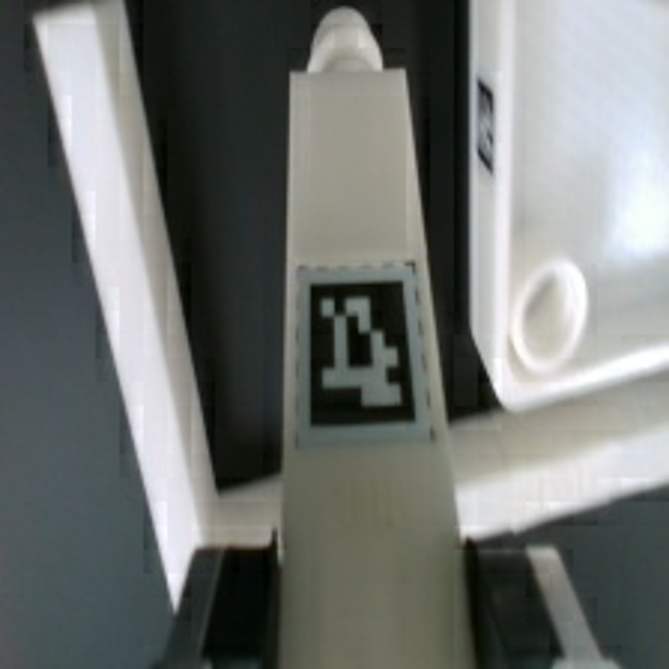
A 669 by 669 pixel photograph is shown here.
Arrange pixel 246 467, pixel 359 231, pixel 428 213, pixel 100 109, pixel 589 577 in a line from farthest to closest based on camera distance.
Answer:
pixel 589 577 → pixel 246 467 → pixel 428 213 → pixel 100 109 → pixel 359 231

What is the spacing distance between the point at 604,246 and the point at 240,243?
7.02 inches

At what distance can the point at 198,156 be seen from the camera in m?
0.210

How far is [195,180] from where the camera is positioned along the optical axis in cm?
21.2

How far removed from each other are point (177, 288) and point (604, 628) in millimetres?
290

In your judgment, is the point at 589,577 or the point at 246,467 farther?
the point at 589,577

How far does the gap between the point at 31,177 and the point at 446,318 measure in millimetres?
194

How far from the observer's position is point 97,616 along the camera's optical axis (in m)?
0.272

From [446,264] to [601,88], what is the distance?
0.080 meters

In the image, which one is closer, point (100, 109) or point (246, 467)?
point (100, 109)

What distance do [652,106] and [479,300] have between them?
0.094m

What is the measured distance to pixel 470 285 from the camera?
0.758 ft

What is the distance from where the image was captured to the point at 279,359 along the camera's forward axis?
240mm

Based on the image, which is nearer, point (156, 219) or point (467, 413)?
point (156, 219)

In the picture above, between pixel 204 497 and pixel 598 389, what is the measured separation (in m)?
0.209

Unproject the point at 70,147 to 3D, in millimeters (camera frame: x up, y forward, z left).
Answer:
(37, 174, 99)

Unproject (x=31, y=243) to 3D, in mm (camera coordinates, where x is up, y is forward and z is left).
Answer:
(22, 214, 139)

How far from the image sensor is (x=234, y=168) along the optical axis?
0.213 metres

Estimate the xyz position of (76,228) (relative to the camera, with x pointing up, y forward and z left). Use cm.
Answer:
(2.6, 21.3, 11.8)

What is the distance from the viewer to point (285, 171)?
0.705 ft

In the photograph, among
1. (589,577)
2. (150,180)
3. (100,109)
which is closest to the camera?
(100,109)

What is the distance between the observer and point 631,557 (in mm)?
294

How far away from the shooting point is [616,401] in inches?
9.73
